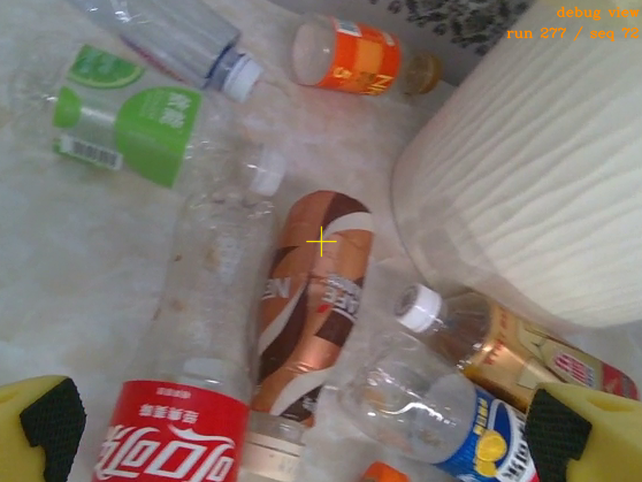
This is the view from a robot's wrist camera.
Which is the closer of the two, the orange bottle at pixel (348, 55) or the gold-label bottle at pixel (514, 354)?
the gold-label bottle

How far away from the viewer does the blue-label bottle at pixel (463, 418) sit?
259 mm

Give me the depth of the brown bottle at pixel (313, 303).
251 mm

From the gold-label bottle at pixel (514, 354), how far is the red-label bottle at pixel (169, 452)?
217 mm

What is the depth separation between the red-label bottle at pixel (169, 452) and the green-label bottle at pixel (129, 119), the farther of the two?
68 mm

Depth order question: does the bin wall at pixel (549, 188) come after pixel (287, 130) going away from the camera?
no

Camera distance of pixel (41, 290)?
236 mm

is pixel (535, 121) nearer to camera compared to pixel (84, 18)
yes

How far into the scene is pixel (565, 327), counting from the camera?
336 mm

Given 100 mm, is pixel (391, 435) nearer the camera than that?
no

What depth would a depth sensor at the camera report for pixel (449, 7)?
472 mm

